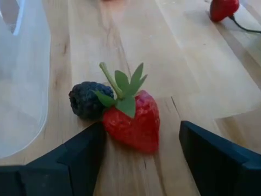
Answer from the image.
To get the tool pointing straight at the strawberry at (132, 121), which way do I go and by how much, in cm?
0.8cm left and 1.1cm up
